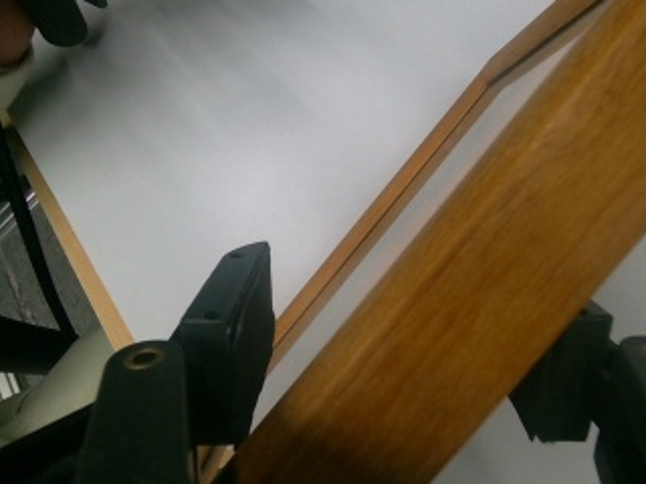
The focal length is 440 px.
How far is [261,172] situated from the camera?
8.03 inches

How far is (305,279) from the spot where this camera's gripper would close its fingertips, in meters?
0.077

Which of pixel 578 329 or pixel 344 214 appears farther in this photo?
pixel 344 214

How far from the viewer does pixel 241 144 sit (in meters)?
0.211

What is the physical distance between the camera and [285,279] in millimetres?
189

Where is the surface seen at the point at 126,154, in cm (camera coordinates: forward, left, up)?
(23.4, 10.4, 4.6)

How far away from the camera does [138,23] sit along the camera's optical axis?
0.251 metres

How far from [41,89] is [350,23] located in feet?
0.633

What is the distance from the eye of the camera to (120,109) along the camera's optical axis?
0.242 metres

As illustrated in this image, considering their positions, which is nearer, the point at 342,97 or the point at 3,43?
the point at 342,97

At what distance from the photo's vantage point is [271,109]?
0.686ft

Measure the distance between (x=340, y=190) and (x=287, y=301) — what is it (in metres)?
0.052

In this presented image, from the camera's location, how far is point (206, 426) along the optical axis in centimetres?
7.0

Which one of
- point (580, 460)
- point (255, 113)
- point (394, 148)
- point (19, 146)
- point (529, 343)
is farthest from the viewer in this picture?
point (19, 146)

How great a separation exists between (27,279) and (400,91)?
122.1cm

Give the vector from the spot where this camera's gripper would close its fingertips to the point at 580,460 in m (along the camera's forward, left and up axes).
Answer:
(0.027, -0.072, -0.065)

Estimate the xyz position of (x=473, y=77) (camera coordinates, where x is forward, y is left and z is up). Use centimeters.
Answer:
(17.9, -6.2, 6.8)

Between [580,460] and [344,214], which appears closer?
[580,460]

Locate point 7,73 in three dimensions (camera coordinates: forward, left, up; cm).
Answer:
(23.2, 16.4, 8.8)

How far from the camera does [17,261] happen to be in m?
1.149

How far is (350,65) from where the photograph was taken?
0.656 feet

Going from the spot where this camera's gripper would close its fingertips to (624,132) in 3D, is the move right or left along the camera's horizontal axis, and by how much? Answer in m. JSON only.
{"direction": "right", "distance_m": 0.024}

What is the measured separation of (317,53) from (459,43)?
0.065 meters

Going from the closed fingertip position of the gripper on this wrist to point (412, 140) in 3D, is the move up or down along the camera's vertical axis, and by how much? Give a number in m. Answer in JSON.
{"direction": "up", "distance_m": 0.049}

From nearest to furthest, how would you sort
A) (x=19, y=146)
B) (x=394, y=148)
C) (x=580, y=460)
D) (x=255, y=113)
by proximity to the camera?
(x=580, y=460)
(x=394, y=148)
(x=255, y=113)
(x=19, y=146)

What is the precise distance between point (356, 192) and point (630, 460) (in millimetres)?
139

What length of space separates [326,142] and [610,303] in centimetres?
12.7
